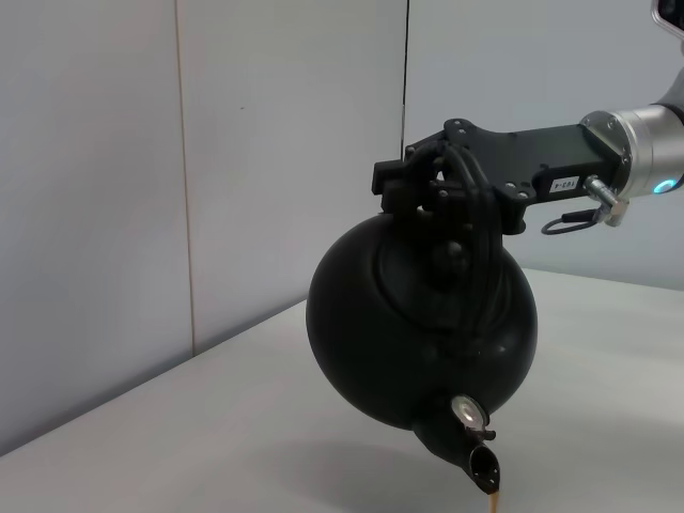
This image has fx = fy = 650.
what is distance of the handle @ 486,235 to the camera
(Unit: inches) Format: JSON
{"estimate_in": 11.8}
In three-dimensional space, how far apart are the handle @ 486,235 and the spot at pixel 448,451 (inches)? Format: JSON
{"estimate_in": 3.9}
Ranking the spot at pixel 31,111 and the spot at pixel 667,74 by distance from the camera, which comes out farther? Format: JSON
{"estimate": "spot at pixel 667,74"}
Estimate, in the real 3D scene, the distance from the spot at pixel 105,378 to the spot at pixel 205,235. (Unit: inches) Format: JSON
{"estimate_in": 5.9}
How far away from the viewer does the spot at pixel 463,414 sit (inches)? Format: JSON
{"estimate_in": 11.6}
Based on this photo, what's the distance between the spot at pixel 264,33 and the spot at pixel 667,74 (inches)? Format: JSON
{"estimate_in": 17.8}
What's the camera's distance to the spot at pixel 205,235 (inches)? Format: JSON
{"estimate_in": 23.2}
